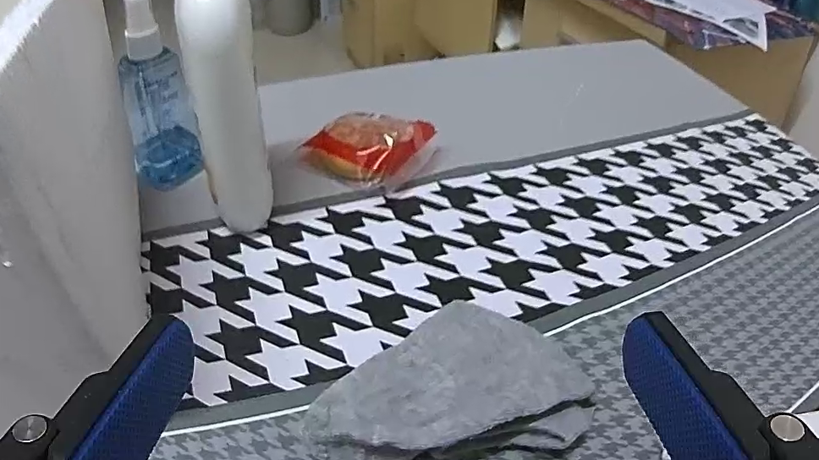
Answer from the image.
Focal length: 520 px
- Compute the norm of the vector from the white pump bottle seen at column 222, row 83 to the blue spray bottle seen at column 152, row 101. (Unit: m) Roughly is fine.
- 0.09m
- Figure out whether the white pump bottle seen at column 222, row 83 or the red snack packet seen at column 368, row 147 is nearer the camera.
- The white pump bottle
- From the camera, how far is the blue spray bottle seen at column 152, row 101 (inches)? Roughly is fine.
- 12in
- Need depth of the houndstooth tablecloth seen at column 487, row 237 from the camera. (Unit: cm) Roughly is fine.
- 30cm
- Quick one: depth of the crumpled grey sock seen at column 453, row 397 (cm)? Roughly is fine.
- 18cm
